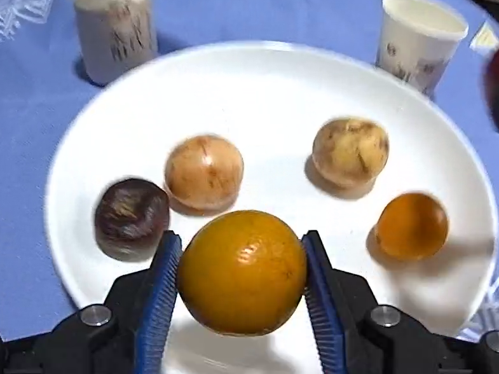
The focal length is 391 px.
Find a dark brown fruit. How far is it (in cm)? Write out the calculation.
Pixel: (131, 218)
Edge pixels: (111, 258), (149, 181)
Size in pixels = √((149 − 111)² + (258 − 181)²) = 86 px
True size ≈ 4.5 cm
Distance = focal length × true size / size in pixels = 391 × 4.5 / 86 = 20.5 cm
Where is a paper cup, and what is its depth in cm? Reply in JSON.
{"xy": [419, 38], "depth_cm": 25.4}
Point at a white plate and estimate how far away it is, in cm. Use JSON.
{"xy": [283, 89], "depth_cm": 29.6}
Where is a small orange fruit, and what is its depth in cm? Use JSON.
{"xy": [412, 225], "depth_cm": 18.0}
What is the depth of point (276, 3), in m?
0.422
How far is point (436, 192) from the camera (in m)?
0.229
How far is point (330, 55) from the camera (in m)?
0.298
